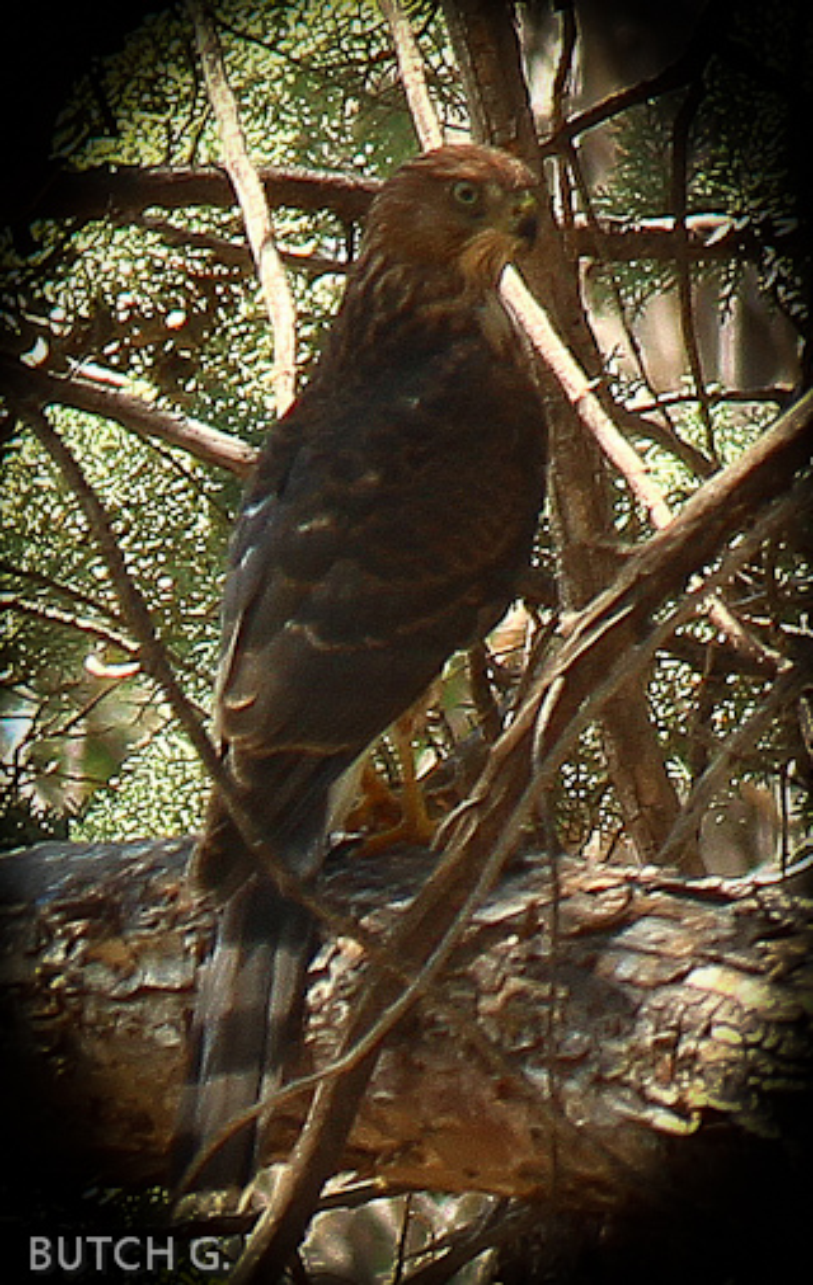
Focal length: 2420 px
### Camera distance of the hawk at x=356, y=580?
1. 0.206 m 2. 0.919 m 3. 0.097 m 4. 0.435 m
2.

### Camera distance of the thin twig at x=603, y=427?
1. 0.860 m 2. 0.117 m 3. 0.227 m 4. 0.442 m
1.

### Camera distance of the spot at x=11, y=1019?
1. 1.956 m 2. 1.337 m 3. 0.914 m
3.

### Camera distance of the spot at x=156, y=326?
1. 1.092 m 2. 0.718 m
1.

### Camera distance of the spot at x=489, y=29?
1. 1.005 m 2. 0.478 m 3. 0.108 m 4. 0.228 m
1.

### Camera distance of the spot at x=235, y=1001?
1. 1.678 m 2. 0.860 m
2.

